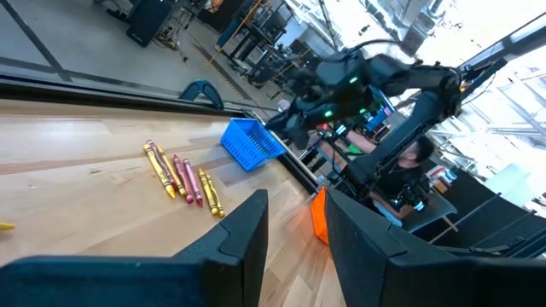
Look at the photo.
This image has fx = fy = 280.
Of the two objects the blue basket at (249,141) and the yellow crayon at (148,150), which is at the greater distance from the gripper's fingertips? The blue basket.
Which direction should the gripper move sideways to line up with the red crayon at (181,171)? Left.
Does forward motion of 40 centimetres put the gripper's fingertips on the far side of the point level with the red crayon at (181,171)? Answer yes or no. Yes.
